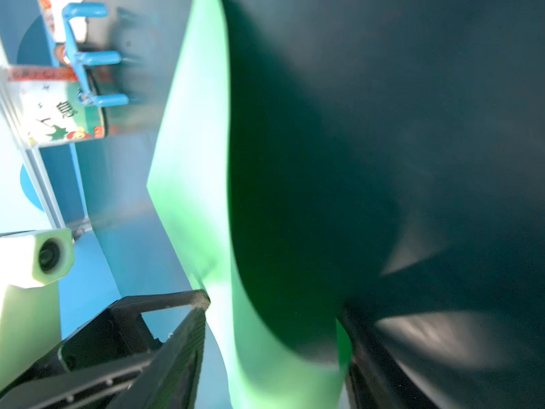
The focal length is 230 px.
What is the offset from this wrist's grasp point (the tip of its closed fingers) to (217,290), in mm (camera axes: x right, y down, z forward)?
(-38, 14, 75)

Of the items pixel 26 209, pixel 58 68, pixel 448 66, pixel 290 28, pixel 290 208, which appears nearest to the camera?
pixel 448 66

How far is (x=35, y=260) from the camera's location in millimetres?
136

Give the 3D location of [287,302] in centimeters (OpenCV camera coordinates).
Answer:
(0.8, 4.6, 11.8)

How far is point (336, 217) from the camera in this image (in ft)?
0.27

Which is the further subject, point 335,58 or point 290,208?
point 290,208

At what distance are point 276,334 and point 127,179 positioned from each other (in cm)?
23.4

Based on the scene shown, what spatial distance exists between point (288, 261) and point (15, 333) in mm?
167

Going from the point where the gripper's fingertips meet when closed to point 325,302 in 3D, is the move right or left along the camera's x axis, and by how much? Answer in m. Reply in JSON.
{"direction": "right", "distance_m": 0.025}

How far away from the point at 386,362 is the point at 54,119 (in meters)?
0.34

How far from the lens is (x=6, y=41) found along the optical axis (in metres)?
0.37

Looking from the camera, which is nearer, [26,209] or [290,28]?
[290,28]

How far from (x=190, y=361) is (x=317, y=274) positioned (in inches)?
2.22

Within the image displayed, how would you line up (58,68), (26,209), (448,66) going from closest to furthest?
(448,66) → (58,68) → (26,209)

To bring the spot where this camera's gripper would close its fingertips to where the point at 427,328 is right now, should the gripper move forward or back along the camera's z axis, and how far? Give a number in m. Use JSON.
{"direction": "back", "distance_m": 0.024}

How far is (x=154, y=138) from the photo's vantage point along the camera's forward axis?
0.17 meters

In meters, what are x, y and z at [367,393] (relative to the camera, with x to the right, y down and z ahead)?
(0.030, 0.056, 0.077)

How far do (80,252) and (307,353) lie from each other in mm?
891

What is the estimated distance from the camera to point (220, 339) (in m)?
0.20

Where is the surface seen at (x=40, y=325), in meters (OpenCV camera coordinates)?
(-0.149, 0.072, 0.150)

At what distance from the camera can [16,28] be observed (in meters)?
0.36

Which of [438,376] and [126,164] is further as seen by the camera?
[126,164]

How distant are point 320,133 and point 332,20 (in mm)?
30

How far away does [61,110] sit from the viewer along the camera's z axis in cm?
23.6

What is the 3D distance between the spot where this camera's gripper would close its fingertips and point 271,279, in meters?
0.03

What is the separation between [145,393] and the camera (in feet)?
0.20

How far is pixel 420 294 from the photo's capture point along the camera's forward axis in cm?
7.2
